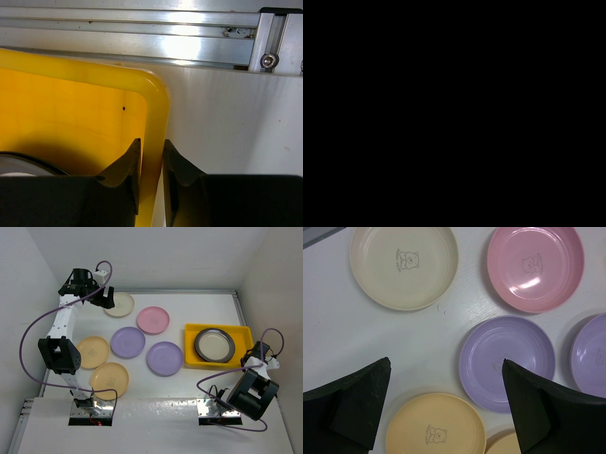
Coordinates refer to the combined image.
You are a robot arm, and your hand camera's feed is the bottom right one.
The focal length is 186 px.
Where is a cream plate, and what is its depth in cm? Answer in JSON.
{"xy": [403, 266], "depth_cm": 35.9}
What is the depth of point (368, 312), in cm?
36.1
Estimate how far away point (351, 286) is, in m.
0.355
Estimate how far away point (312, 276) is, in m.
0.349
